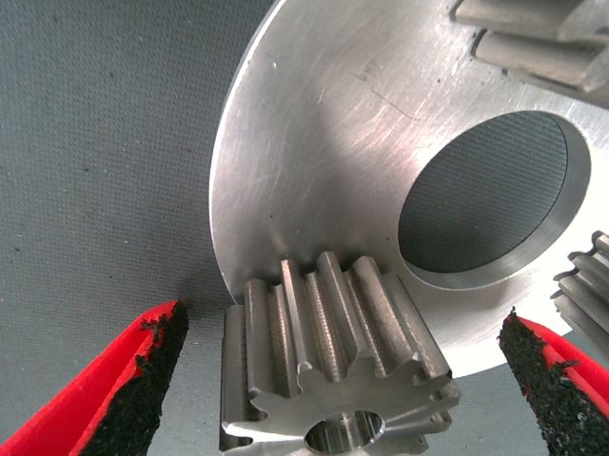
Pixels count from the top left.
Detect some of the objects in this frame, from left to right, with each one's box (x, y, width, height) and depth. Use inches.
1. round metal plate: [209, 0, 400, 376]; 2.8 in
2. silver metal gear: [220, 252, 240, 203]; 2.8 in
3. silver metal gear: [455, 0, 154, 108]; 2.3 in
4. silver metal gear: [554, 232, 55, 127]; 4.0 in

